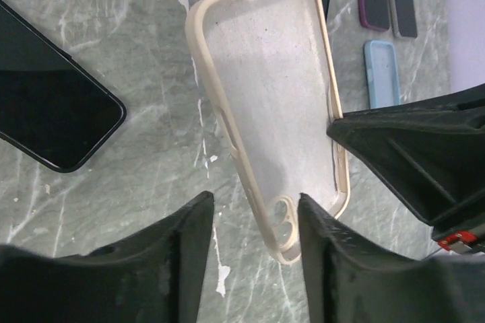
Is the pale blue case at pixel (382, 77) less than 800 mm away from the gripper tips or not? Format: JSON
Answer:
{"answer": true}
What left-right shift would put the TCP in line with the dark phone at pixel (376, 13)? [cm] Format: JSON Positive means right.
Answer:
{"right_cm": 17.7}
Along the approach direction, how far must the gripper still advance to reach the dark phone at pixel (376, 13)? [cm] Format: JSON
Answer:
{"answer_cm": 40.2}
